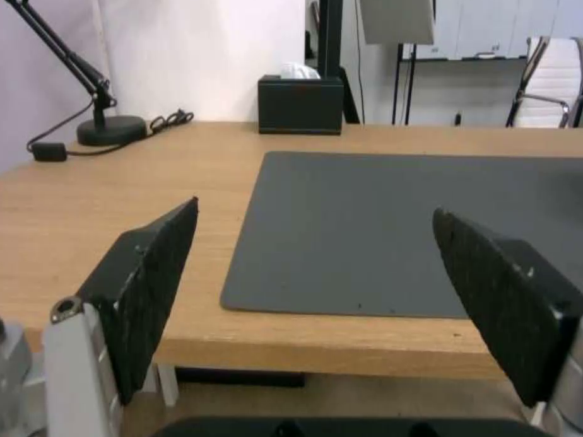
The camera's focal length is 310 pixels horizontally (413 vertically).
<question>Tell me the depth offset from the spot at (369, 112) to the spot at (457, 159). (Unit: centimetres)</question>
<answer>My estimate is -243.7 centimeters.</answer>
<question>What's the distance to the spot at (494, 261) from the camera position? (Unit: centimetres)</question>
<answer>That's 9.1 centimeters.</answer>
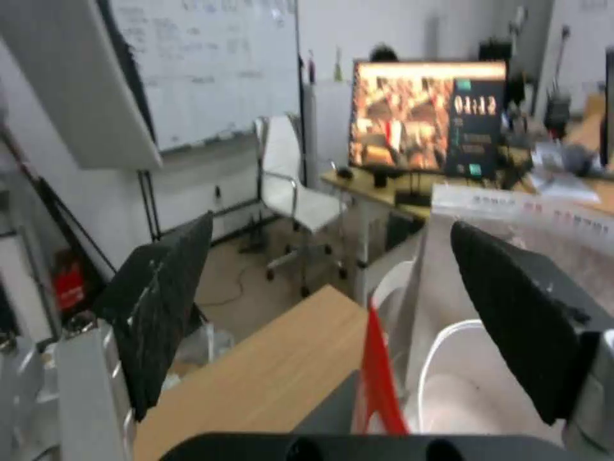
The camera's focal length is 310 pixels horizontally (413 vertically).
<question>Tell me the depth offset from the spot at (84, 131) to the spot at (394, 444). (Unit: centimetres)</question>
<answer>My estimate is -137.6 centimeters.</answer>
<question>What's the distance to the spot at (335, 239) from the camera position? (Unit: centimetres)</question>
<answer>That's 319.0 centimeters.</answer>
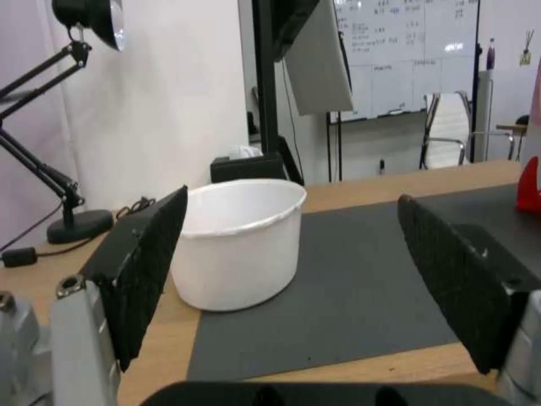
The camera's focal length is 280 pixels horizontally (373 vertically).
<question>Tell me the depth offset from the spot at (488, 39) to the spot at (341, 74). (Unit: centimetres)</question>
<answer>My estimate is -124.1 centimeters.</answer>
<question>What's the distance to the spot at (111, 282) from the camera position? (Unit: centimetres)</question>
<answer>That's 7.4 centimeters.</answer>
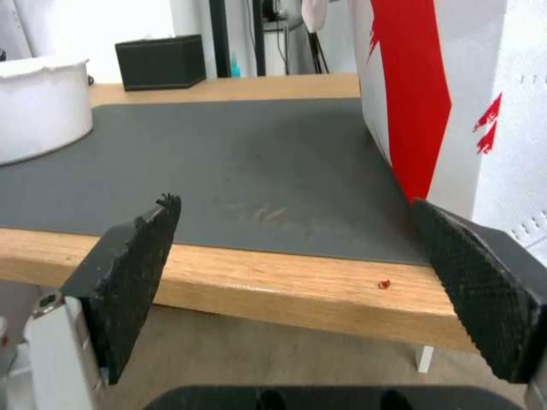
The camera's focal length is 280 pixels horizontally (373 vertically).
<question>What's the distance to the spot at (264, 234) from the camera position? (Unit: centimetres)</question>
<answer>That's 25.5 centimeters.</answer>
